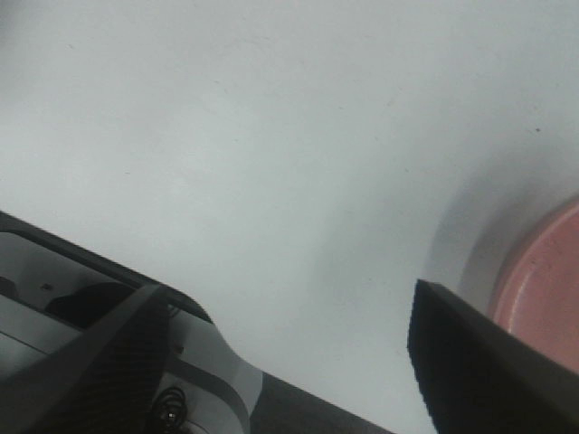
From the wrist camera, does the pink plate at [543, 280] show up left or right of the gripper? right
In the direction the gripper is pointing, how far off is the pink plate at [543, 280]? 13.2 centimeters
